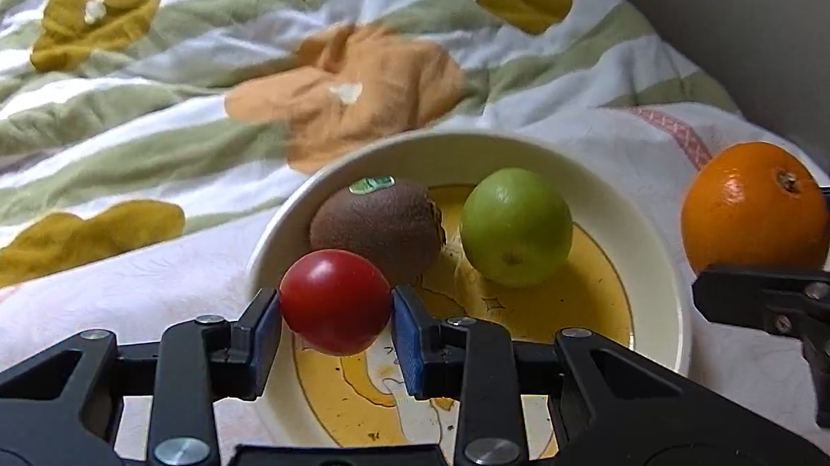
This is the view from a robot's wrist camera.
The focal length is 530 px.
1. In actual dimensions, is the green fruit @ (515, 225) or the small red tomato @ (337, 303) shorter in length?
small red tomato
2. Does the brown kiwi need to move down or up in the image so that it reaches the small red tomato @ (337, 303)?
down
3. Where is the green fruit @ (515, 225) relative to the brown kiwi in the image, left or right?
right
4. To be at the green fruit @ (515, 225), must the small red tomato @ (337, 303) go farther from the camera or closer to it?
farther
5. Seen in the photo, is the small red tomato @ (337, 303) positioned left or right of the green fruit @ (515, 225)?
left
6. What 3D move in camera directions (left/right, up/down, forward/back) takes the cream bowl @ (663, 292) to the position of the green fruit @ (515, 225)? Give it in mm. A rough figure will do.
left by 73 / up by 32 / forward by 11
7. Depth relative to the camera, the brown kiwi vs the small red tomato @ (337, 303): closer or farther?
farther
